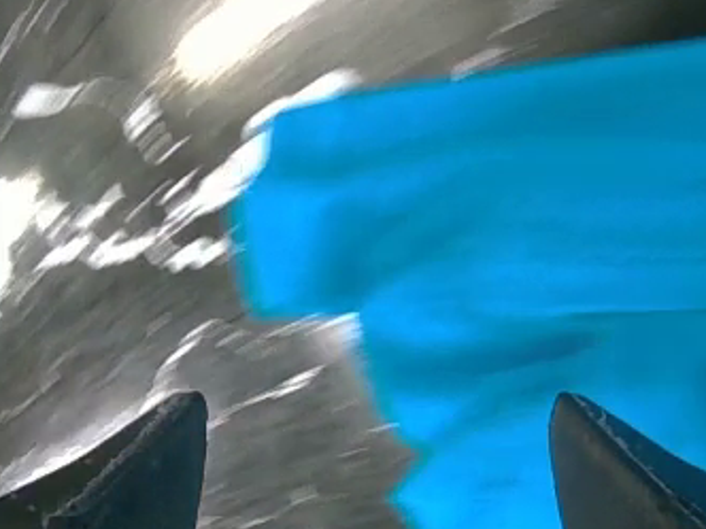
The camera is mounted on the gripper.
Is the surface at (303, 92) less than 3 inches out from the lens? Reply YES or NO.
NO
Depth to the surface at (43, 58), please.
I'd say 9.0 inches.
quick q: the surface at (62, 517) farther from cam than the surface at (43, 73)? Reply YES or NO.
NO
Find the real distance, not the image one, between the surface at (564, 224) and the surface at (303, 92).
It's about 2.8 inches.
Which object has the greater depth, the surface at (685, 132) or the surface at (111, 415)?
The surface at (111, 415) lies farther out.
